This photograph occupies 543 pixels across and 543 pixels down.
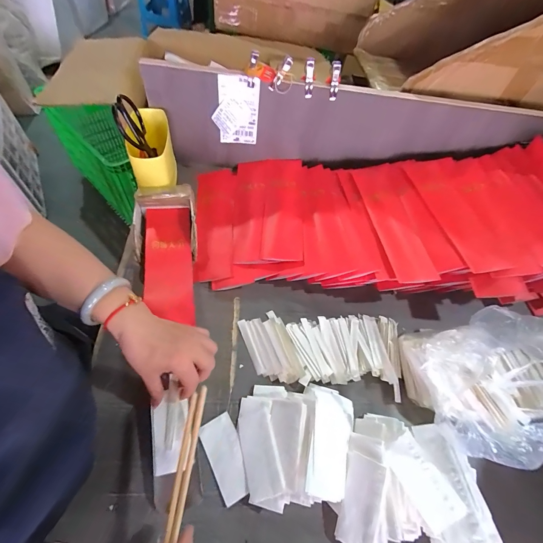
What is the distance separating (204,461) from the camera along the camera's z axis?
0.372 m

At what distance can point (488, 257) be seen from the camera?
0.472 meters

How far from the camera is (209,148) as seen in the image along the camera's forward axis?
0.633 m

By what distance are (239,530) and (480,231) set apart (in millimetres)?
582

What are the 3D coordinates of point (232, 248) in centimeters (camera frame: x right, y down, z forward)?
(-7.3, -4.3, 53.3)

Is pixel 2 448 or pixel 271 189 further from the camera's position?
pixel 271 189

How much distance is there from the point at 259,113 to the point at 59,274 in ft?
1.498

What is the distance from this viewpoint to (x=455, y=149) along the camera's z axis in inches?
25.23

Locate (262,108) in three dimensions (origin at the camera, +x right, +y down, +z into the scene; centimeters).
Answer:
(-1.7, -31.9, 56.1)

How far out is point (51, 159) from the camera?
151.0cm

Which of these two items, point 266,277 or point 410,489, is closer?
point 410,489

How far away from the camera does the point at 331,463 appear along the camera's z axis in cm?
35.6

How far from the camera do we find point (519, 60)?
561mm

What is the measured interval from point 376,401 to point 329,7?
1156 mm

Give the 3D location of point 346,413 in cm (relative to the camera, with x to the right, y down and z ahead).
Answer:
(10.3, 19.5, 39.1)

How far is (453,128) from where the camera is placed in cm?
60.2

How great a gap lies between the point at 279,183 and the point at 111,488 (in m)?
0.561

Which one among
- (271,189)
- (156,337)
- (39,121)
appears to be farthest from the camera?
(39,121)

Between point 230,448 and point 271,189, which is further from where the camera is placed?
point 271,189

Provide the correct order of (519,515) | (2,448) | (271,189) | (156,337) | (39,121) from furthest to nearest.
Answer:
(39,121) → (271,189) → (519,515) → (156,337) → (2,448)

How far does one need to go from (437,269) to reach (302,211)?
258 millimetres

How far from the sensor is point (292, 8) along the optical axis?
94.9 cm

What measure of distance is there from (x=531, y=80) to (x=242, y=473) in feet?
2.948
